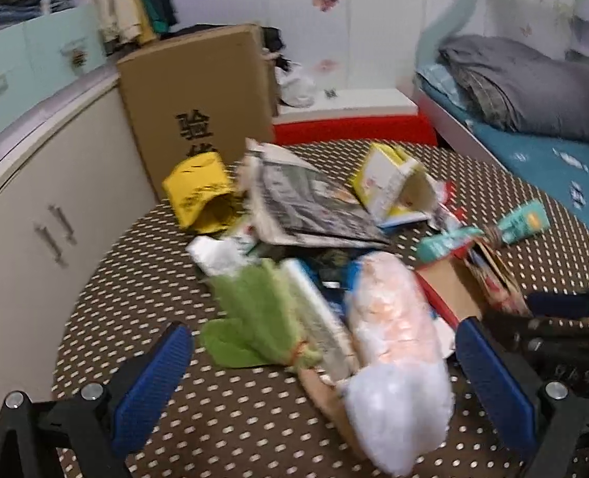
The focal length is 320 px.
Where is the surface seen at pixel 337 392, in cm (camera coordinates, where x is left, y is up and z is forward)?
(-2.5, -9.5, 17.9)

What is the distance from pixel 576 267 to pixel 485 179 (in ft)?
0.53

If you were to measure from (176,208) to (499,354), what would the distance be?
0.30 meters

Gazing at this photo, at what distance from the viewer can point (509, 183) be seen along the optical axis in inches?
13.08

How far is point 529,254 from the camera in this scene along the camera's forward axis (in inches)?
9.80

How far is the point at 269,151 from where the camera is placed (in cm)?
30.4

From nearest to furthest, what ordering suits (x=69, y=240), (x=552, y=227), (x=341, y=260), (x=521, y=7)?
(x=341, y=260) < (x=552, y=227) < (x=69, y=240) < (x=521, y=7)

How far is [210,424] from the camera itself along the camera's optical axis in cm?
18.2

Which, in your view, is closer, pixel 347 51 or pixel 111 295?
pixel 111 295

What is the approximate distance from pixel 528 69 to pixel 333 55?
969 mm

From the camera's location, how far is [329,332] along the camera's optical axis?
187 mm

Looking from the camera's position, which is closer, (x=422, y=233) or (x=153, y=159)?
(x=422, y=233)

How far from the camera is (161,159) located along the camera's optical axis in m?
1.02

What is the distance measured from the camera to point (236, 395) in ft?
0.64

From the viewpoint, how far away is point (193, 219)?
0.29 metres

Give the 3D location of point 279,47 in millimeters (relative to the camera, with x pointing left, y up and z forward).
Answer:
(87, 889, 1296)

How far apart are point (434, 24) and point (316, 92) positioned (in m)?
0.76

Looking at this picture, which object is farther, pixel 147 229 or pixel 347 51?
pixel 347 51

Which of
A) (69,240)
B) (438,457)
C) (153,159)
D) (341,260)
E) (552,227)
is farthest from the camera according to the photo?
(153,159)

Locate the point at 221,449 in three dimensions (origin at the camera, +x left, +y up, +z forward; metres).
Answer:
(0.049, -0.133, 0.167)

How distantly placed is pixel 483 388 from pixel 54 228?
78.9 centimetres

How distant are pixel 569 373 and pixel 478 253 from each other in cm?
11.7

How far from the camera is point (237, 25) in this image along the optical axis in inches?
36.60
